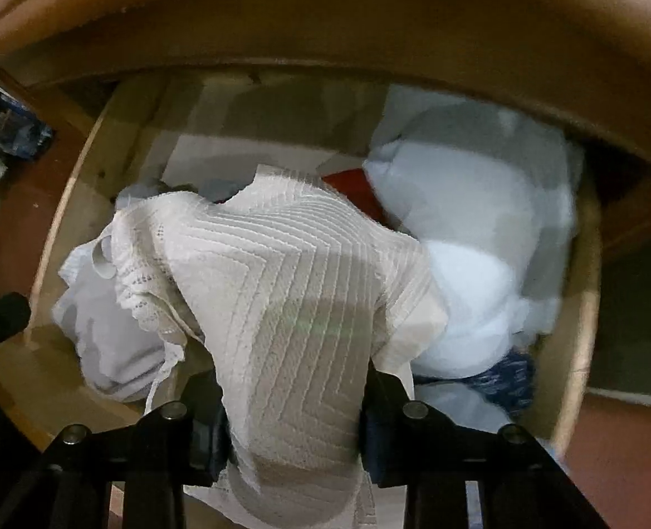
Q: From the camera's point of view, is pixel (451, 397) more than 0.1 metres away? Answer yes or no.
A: yes
